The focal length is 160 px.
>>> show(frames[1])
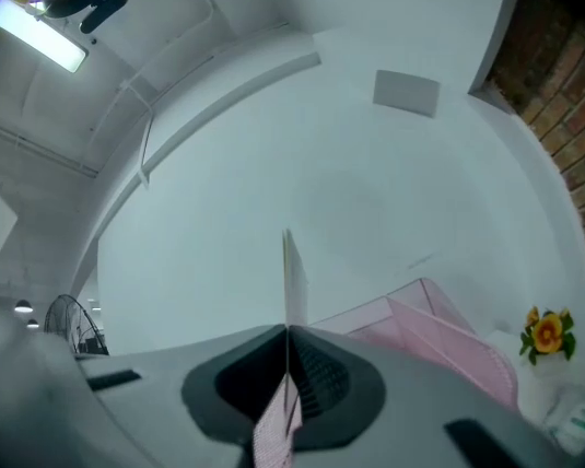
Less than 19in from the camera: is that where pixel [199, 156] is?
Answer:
no
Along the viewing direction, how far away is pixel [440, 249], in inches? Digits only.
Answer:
13.0
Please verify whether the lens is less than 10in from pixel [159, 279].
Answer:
no
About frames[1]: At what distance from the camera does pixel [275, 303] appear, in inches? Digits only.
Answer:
16.8
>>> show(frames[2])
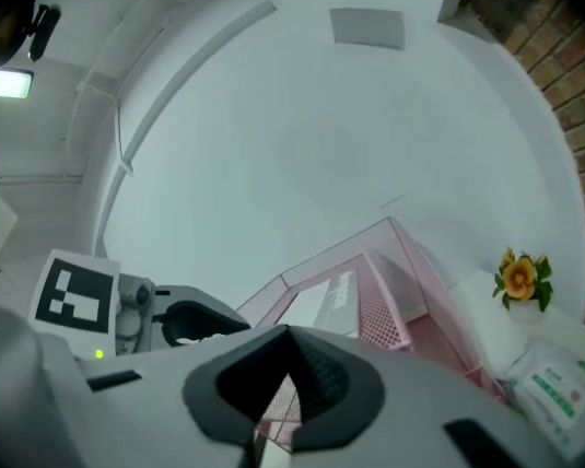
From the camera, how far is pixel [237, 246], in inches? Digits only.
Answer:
21.4
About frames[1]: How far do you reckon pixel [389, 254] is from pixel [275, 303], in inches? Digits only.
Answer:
12.9
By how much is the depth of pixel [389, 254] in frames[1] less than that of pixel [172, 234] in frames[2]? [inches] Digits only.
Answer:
11.7
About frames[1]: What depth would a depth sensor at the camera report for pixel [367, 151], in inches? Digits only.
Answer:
17.9
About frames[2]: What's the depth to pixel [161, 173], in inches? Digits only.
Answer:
26.3
